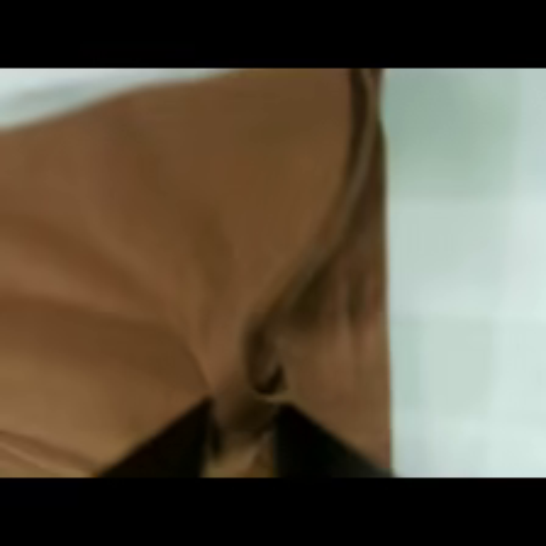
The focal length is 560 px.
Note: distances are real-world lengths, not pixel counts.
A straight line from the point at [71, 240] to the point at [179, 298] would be 2.3 in long.
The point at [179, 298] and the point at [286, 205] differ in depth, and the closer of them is the point at [286, 205].
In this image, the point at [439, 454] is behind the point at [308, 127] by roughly 1.1 in.
